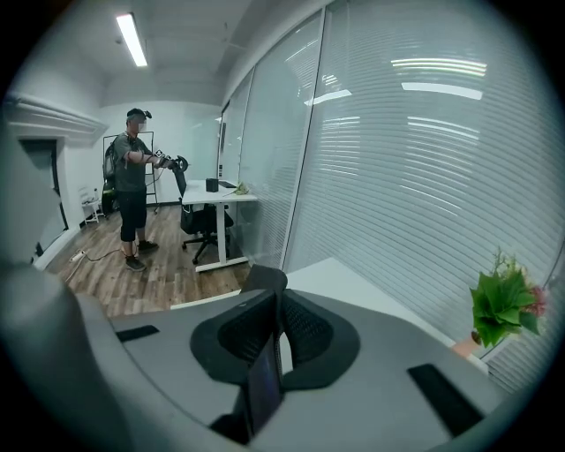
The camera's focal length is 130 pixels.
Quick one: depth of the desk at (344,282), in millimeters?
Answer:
Around 457 millimeters.
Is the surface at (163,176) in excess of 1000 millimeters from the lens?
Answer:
Yes.
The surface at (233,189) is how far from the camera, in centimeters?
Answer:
Around 146 centimeters.
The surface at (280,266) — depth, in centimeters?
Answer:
Around 101 centimeters.
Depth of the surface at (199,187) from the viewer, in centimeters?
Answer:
Around 136 centimeters.
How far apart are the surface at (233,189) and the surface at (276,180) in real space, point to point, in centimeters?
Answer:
Around 72 centimeters.
